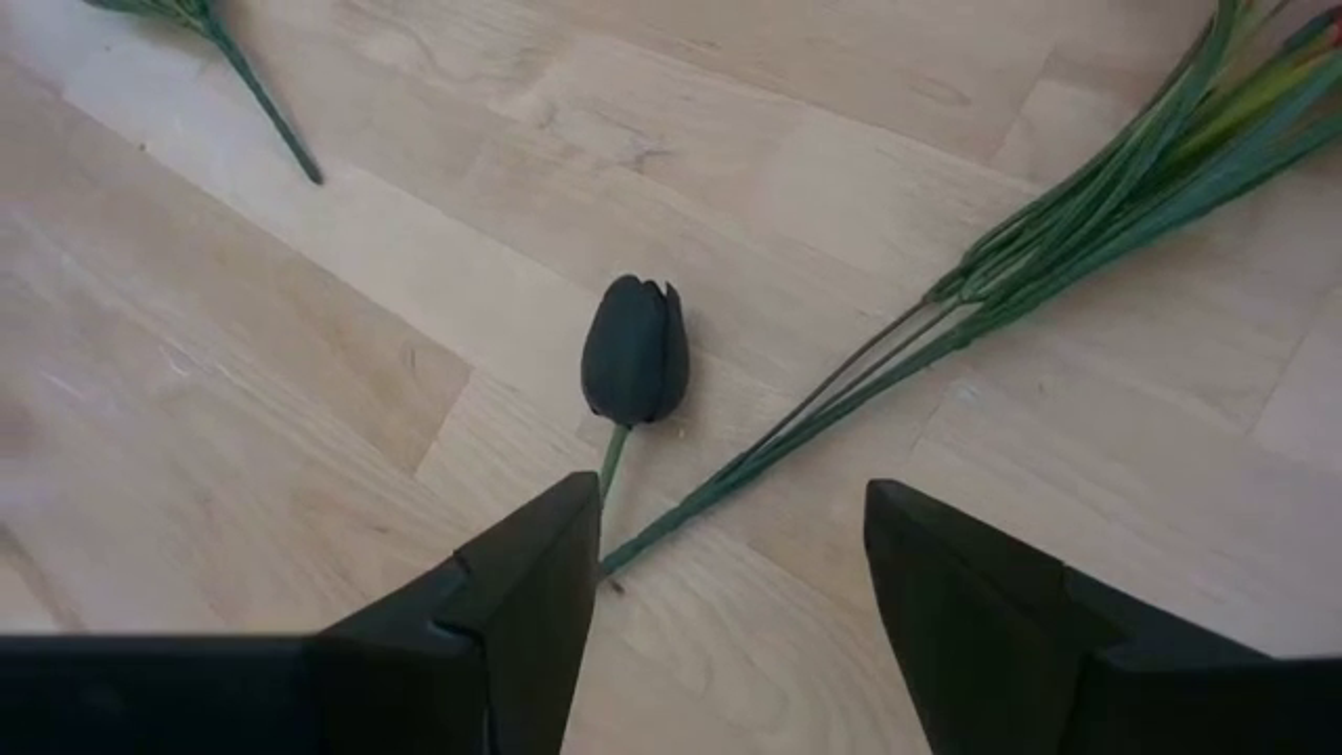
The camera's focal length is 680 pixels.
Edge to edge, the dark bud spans 1.3 in.
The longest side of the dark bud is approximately 1.8 in.
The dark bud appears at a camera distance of 8.1 in.
